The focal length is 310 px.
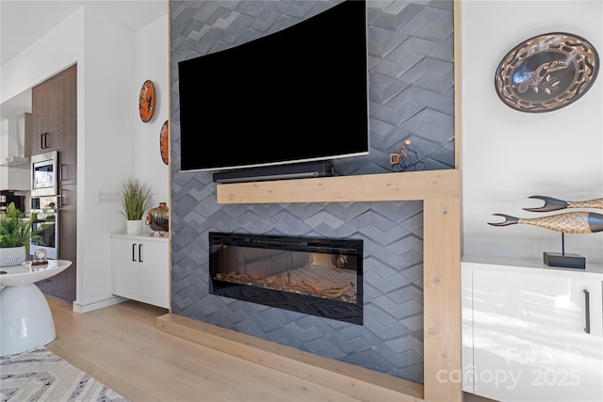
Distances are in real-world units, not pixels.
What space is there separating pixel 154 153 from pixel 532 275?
3274 millimetres

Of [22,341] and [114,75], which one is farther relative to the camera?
[114,75]

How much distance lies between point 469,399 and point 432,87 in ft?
5.21

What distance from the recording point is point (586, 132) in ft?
4.91

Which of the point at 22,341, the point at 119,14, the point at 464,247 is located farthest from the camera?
the point at 119,14

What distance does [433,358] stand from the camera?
1.46m

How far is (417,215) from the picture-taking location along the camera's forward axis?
1579 millimetres

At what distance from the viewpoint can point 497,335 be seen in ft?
4.60

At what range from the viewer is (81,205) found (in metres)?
3.02

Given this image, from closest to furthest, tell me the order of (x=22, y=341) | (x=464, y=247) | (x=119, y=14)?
1. (x=464, y=247)
2. (x=22, y=341)
3. (x=119, y=14)

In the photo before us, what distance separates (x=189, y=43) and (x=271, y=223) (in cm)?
164

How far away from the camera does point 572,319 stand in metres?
1.27

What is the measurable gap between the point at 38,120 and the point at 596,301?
16.3 feet

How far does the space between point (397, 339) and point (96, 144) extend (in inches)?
125

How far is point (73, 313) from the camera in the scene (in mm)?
2900

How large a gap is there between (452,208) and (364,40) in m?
0.94

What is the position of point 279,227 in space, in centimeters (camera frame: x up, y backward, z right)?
(-17, -206, -14)

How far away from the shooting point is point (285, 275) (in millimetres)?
2082

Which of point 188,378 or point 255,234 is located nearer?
point 188,378

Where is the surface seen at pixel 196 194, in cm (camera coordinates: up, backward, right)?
(5, -249, -83)

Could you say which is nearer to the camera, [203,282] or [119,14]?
[203,282]

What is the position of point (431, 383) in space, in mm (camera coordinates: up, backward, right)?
(-851, -1465, 603)

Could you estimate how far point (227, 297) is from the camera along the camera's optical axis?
7.54ft
